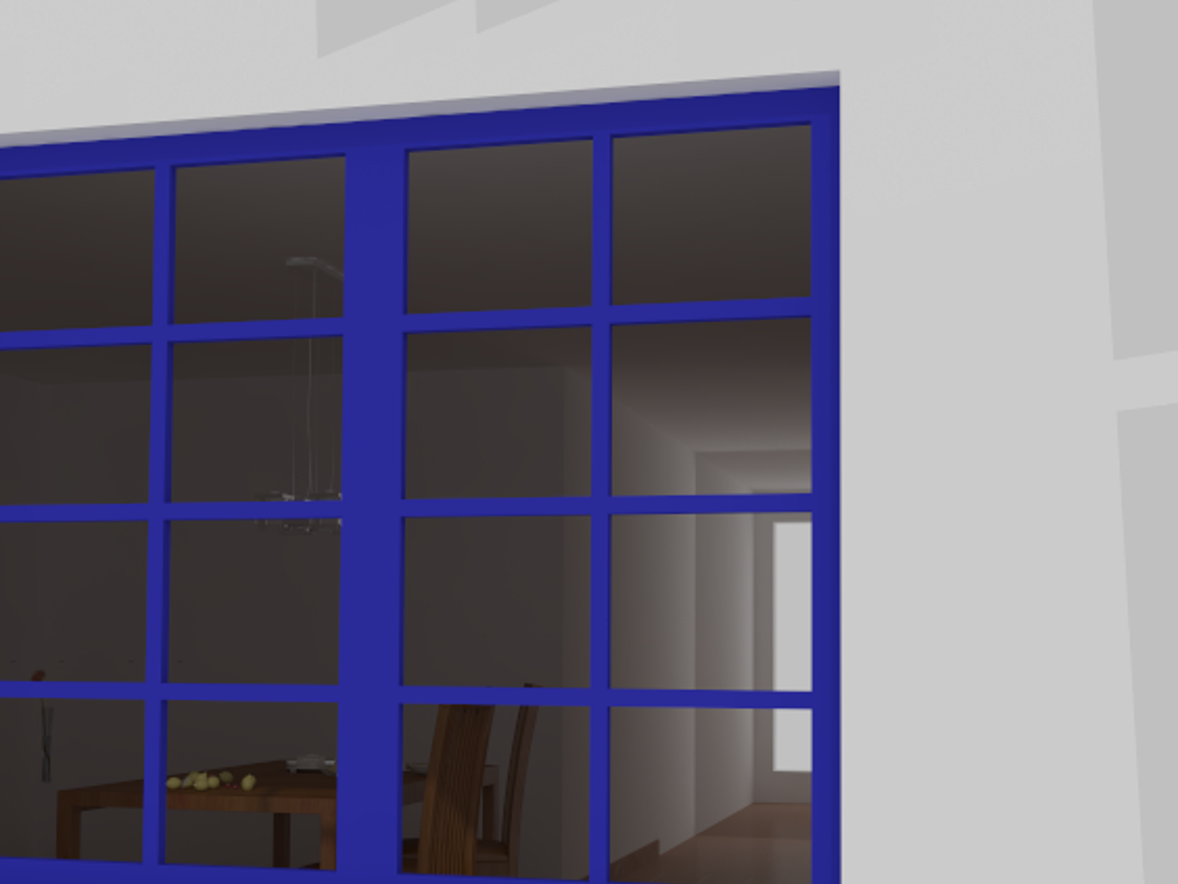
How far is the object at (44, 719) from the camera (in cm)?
598.6
